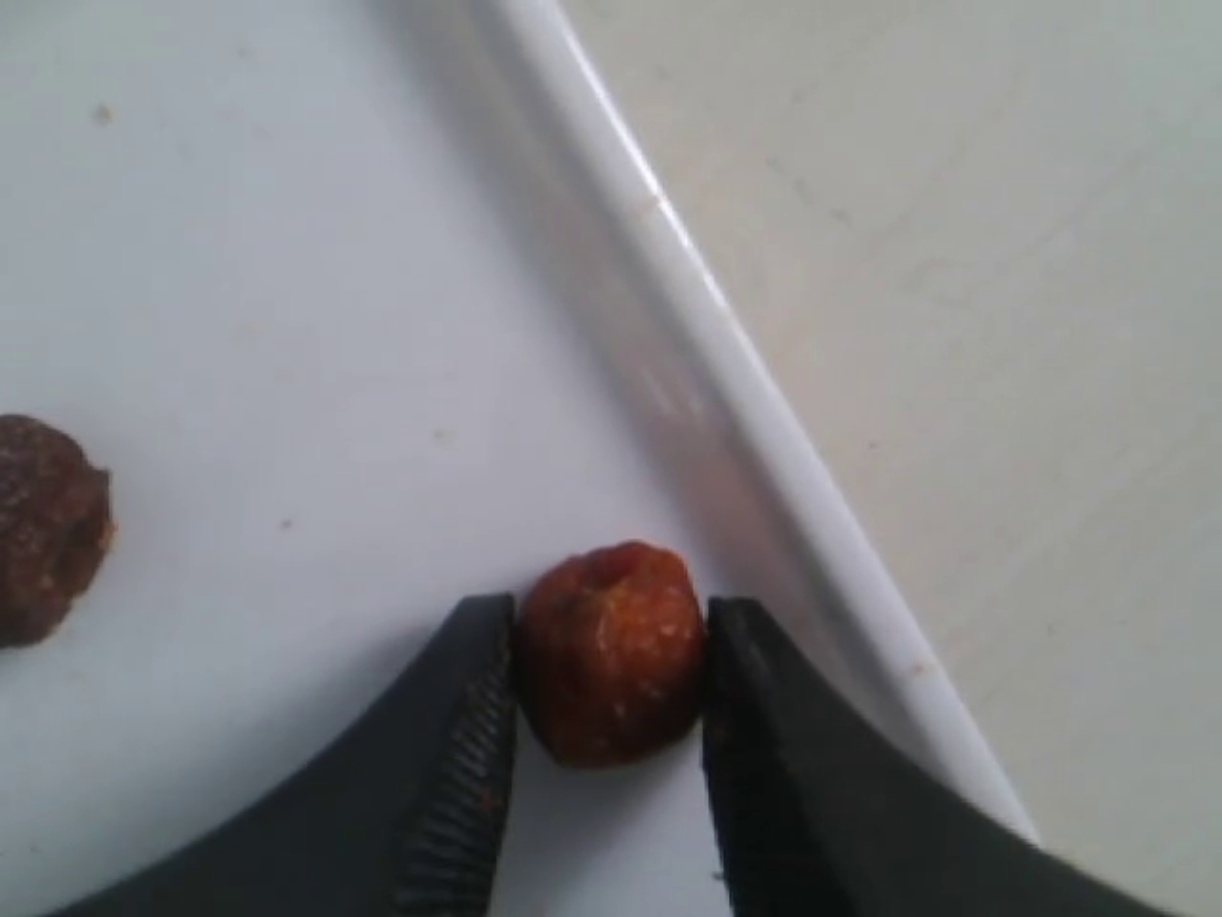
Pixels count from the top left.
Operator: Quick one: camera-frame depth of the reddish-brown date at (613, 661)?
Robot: about 10.2 cm
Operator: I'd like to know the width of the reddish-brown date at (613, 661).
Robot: about 2.2 cm
